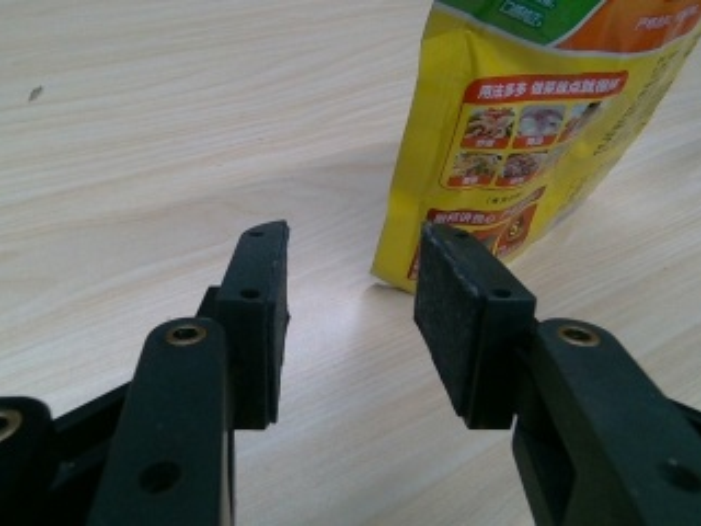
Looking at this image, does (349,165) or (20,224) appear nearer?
(20,224)

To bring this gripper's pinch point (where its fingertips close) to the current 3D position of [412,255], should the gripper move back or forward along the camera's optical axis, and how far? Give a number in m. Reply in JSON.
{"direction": "forward", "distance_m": 0.067}

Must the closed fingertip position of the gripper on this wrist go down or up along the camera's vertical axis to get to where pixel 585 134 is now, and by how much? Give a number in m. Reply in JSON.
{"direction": "up", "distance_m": 0.044}

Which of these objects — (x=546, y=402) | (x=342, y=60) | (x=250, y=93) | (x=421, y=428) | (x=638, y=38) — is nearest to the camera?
(x=546, y=402)

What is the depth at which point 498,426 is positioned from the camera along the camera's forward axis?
0.087 meters

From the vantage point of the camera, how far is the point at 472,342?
8.3 centimetres

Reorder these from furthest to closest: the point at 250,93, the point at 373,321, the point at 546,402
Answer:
1. the point at 250,93
2. the point at 373,321
3. the point at 546,402

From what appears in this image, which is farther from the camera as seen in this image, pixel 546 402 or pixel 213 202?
pixel 213 202

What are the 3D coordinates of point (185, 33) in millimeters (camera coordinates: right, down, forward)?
(-116, -160, 325)

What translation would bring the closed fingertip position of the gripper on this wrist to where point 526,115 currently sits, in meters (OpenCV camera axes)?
(0.047, -0.044, 0.027)

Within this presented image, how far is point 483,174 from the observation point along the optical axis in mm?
152

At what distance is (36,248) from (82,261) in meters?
0.022

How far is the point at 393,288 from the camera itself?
20.2 cm

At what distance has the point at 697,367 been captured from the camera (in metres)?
0.196

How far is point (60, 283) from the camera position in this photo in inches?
7.16

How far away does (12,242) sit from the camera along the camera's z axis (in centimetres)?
19.2

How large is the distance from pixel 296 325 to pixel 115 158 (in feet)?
0.439

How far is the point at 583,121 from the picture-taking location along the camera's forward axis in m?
0.150

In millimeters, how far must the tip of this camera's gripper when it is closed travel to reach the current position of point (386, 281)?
83

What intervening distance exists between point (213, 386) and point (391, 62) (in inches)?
12.30

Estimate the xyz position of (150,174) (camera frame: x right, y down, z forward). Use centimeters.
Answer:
(-9.9, -4.4, 22.9)

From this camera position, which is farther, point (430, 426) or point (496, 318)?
point (430, 426)

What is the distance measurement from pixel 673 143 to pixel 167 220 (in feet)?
0.992

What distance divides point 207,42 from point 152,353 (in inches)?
12.15

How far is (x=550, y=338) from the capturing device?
0.245ft

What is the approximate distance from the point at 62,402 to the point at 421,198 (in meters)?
0.137

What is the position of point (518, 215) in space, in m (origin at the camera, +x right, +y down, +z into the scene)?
(0.062, -0.018, 0.181)
